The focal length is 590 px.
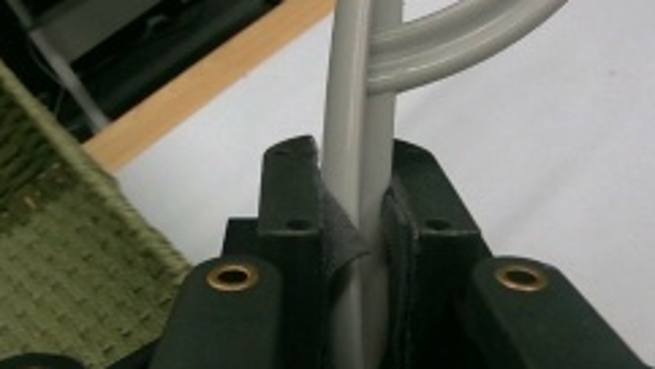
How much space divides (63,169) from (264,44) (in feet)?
0.67

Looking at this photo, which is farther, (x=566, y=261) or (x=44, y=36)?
(x=44, y=36)

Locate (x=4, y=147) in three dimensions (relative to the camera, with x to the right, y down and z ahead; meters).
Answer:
(-0.227, -0.026, 0.406)

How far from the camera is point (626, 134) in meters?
0.31

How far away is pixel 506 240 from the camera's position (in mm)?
289

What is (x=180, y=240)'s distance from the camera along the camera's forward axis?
35.6cm

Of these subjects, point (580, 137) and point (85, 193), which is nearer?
point (580, 137)

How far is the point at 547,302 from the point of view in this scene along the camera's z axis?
7.3 centimetres

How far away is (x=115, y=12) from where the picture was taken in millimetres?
1645

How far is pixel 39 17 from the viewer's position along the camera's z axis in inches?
59.12

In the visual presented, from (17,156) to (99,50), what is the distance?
1.49 m

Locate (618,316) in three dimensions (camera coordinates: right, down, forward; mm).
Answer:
(120, 55, 246)

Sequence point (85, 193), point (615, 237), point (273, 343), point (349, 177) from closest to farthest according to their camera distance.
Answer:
point (273, 343) < point (349, 177) < point (615, 237) < point (85, 193)

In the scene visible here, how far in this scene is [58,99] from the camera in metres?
1.65

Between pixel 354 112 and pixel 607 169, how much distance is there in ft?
0.82

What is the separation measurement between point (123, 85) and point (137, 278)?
1.66m

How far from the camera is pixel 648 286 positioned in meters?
0.25

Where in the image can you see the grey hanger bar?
(351,128)
